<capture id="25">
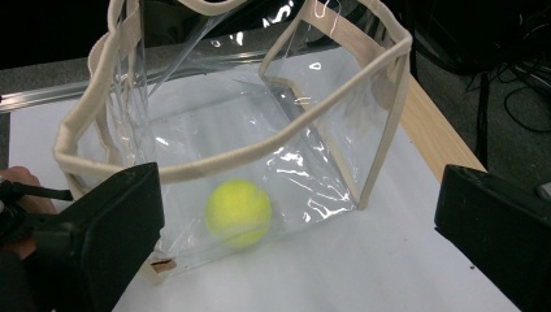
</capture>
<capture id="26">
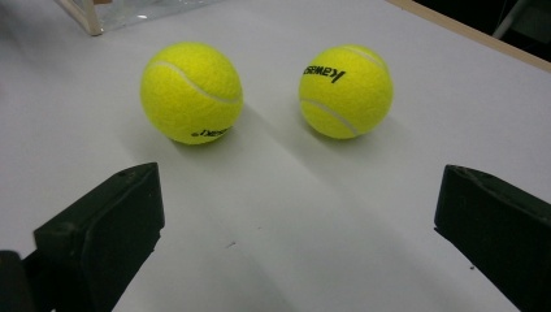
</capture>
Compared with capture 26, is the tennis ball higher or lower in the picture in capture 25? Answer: lower
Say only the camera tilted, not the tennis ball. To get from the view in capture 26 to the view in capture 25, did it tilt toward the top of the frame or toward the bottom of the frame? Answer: toward the top of the frame
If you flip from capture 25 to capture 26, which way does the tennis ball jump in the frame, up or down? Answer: up
